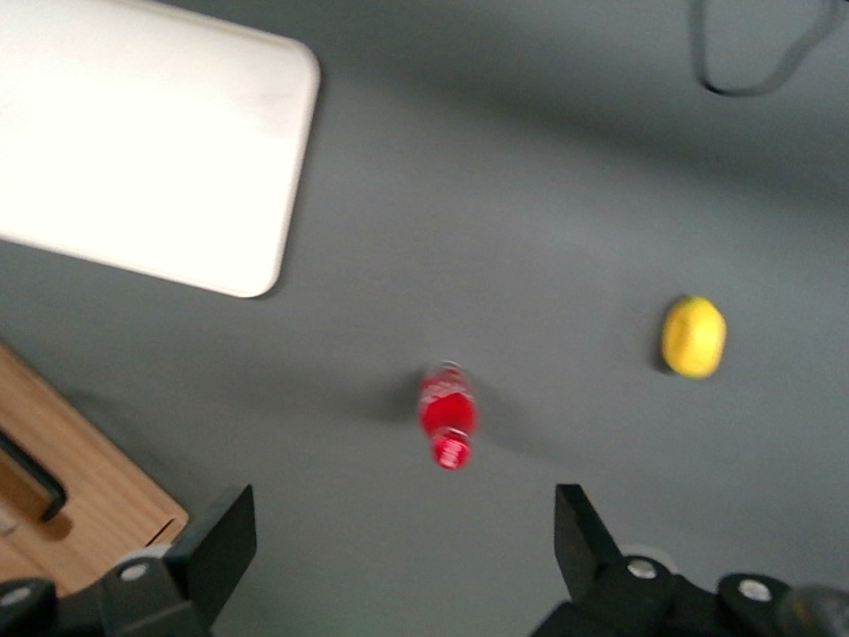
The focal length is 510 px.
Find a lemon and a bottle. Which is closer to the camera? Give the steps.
Lemon: at (694, 336), depth ≈ 52.6 cm
Bottle: at (449, 414), depth ≈ 44.5 cm
Comparison: 44.5 < 52.6
Closer to the camera: bottle
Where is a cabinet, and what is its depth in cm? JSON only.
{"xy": [80, 465], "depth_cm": 54.5}
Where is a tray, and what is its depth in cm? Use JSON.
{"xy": [252, 161], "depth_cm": 54.2}
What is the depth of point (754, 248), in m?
0.560
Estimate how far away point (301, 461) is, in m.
0.604
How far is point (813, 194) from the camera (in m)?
0.550
